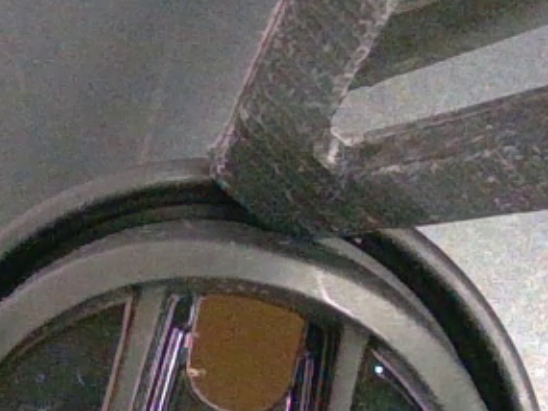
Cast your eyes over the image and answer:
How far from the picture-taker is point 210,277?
0.08m

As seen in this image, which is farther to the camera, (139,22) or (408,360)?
(139,22)

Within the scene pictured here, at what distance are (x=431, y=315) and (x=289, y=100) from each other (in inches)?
1.44

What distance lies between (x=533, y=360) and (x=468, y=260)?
3.3 cm

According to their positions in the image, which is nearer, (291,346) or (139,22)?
(291,346)

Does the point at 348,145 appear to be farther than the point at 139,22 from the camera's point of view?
No

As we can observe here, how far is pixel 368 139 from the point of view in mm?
90

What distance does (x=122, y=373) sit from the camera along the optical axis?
8.3 centimetres

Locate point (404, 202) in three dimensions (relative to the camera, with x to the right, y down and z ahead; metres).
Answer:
(0.014, 0.000, 0.086)

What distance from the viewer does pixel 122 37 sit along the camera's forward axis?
211 mm

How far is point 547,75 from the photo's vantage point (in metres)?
0.22

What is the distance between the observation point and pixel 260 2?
0.704 ft

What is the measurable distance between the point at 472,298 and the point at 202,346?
0.04 metres

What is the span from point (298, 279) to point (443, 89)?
0.15m

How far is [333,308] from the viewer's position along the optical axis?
0.08 metres

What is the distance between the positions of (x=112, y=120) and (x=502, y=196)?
147 mm

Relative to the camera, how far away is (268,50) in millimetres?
80

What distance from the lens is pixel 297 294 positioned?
0.08 meters

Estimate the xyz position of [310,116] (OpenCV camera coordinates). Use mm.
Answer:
(4, -10, 83)

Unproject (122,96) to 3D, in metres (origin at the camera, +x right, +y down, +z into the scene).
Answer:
(-0.043, -0.030, 0.210)

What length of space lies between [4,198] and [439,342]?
0.15m
